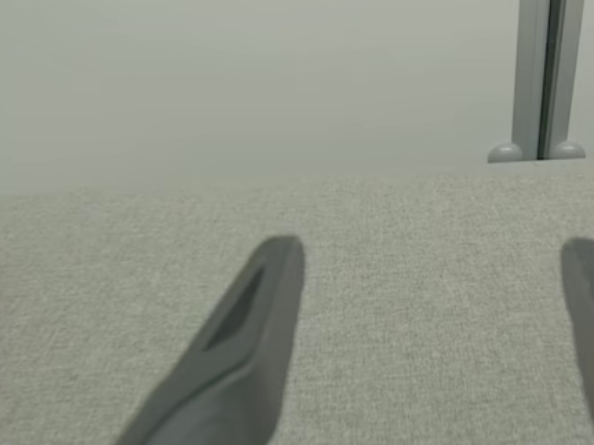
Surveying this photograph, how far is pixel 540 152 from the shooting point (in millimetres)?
732

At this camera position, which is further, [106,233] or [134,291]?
[106,233]

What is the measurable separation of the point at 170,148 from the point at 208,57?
0.114 metres

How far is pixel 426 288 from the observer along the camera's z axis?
0.987ft

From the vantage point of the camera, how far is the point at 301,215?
38.9 centimetres

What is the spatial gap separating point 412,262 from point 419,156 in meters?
0.424

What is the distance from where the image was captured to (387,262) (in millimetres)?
327

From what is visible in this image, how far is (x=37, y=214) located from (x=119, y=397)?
0.201m

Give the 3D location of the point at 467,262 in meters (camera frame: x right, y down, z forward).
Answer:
(0.082, 0.019, 0.317)

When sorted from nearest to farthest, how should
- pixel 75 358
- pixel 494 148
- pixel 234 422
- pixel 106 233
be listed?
pixel 234 422
pixel 75 358
pixel 106 233
pixel 494 148

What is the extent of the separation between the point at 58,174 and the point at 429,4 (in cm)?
44.0

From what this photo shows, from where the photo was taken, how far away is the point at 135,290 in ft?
1.113

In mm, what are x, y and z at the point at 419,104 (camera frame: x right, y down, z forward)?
(129, -127, 704)

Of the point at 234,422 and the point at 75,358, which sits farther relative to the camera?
the point at 75,358

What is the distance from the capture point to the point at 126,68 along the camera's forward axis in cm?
72.3

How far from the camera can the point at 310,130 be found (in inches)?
28.91

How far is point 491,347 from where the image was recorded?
0.857ft

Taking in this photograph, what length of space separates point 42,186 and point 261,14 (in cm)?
31.7

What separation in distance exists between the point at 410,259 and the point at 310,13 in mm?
413

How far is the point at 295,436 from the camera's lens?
241mm

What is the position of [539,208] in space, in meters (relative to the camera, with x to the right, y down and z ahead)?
(0.133, -0.008, 0.356)

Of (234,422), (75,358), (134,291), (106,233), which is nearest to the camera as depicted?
(234,422)
